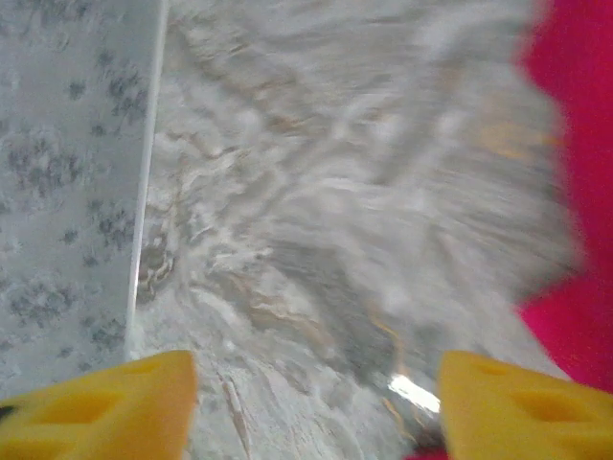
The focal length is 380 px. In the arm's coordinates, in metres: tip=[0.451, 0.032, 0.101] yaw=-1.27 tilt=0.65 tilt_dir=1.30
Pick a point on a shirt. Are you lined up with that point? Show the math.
Shirt: at (575, 87)
Spot straight below the gripper: (417, 296)
Error right in the image ~ 0.051 m
Error up in the image ~ 0.076 m
Image right, in the arm's axes = (cos(yaw), sin(yaw)) = (cos(-1.27), sin(-1.27)) = (0.296, -0.955)
Image up, in the arm's axes = (-sin(yaw), cos(yaw)) = (0.955, 0.296)
Move = error right * image right + error up * image up = 0.051 * (0.296, -0.955) + 0.076 * (0.955, 0.296) = (0.088, -0.026) m
Target = tip + move = (0.451, 0.032) + (0.088, -0.026) = (0.539, 0.006) m
Distance to move = sqrt(0.088**2 + (-0.026)**2) = 0.092 m
Lined up (within 0.02 m)? 0.092 >= 0.02, so no
